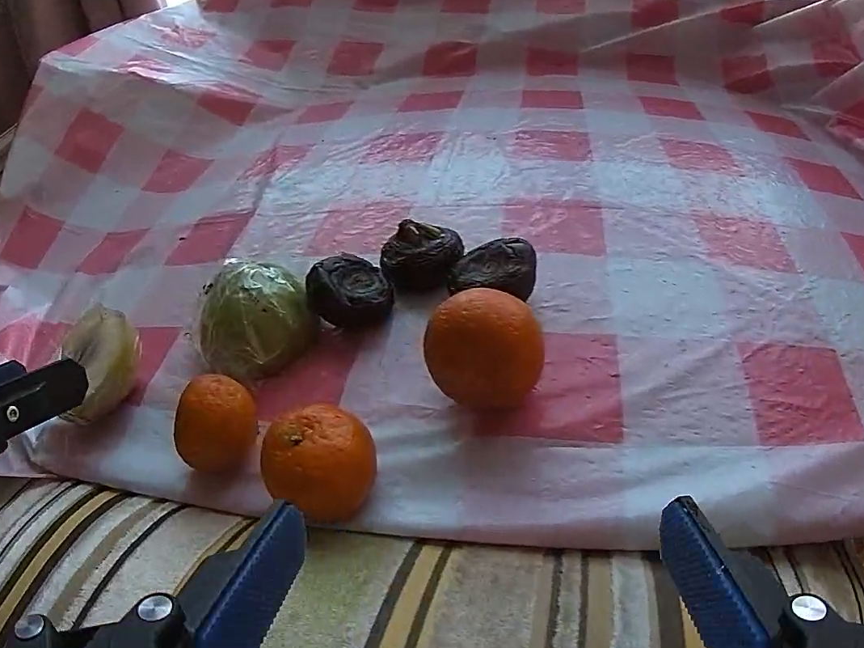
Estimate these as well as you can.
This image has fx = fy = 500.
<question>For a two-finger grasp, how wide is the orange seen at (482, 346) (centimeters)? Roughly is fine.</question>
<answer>Somewhere near 4 cm.</answer>
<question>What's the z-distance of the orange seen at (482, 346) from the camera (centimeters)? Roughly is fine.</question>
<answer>The orange seen at (482, 346) sits about 17 cm away.</answer>
